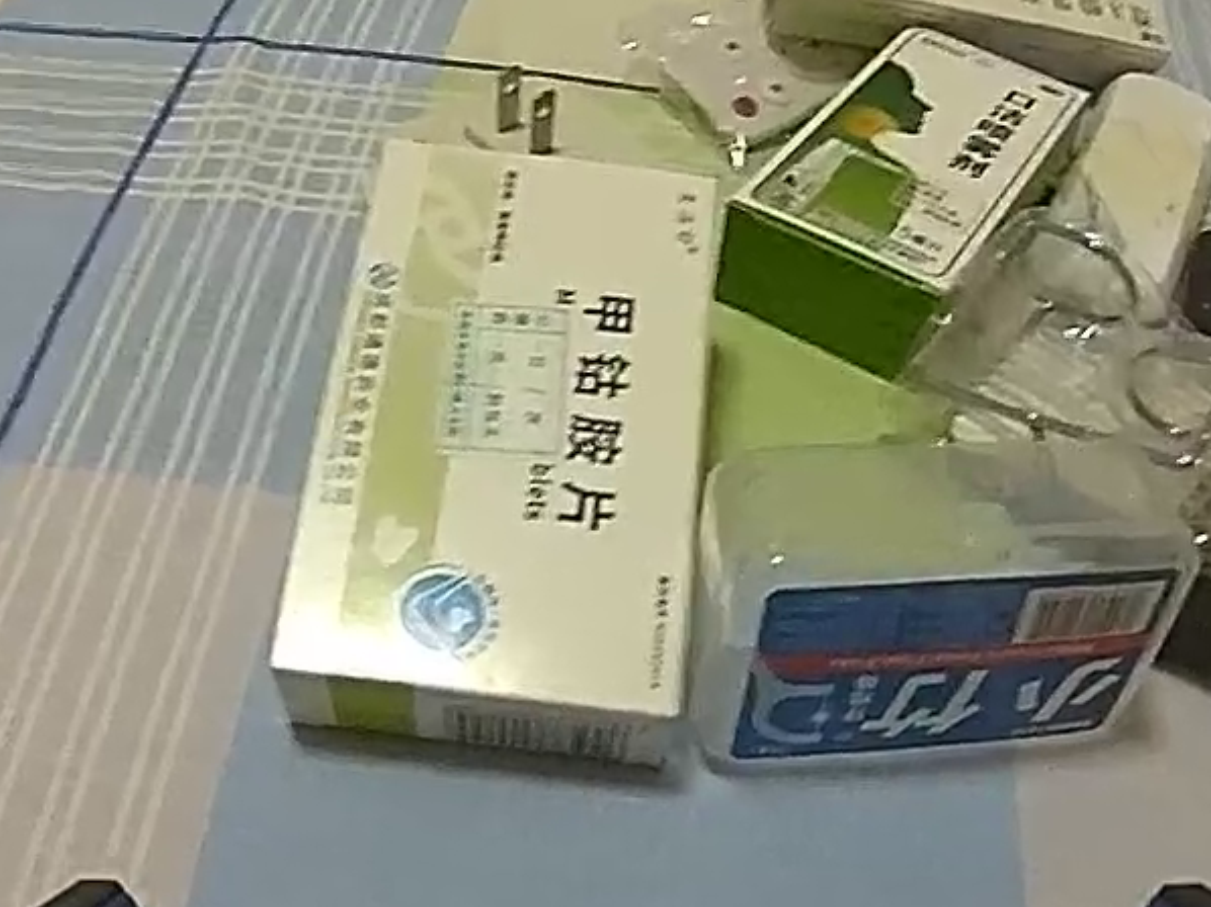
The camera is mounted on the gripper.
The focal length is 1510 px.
Moving the white medicine box seen at column 501, row 474 over to the white remote requires a horizontal shift in the frame to the right.
If the green carton seen at column 896, row 191 were picked up and set down at the white medicine box seen at column 501, row 474, it would have traveled across the image to the left.
Horizontal move in the image needed to bring the blue label to the white medicine box seen at column 501, row 474: left.
In image terms, the vertical direction the white medicine box seen at column 501, row 474 must move to reach the green carton seen at column 896, row 191 is up.
The vertical direction in the picture that takes the blue label to the green carton seen at column 896, row 191 is up.
the on-screen vertical direction for getting the blue label to the white remote is up
Compared with the white remote, the white medicine box seen at column 501, row 474 is, in distance from the camera, closer.
